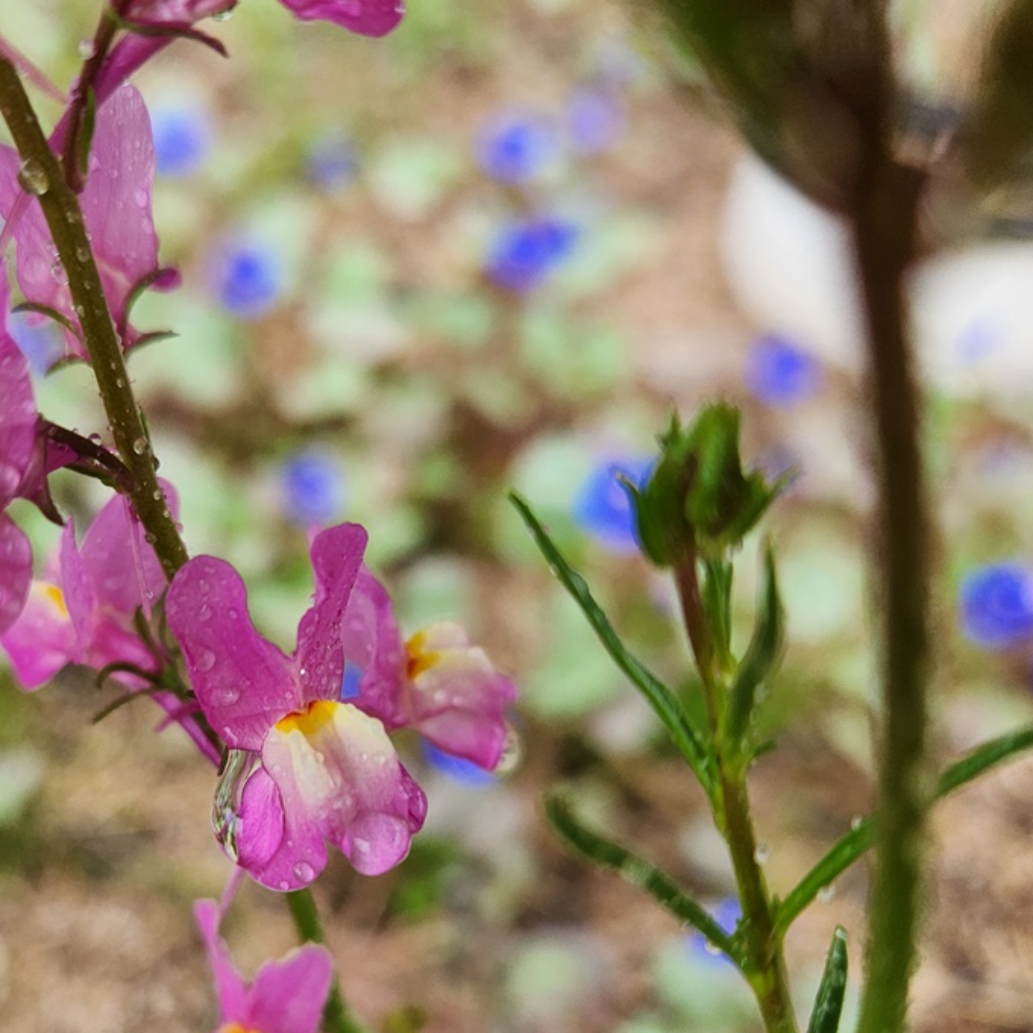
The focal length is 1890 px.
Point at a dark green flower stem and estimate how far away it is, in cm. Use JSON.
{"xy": [748, 886], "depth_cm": 9.3}
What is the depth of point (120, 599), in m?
0.107
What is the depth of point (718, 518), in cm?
8.4
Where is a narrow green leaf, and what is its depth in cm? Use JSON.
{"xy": [621, 651], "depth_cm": 9.4}
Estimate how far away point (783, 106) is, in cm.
6.2
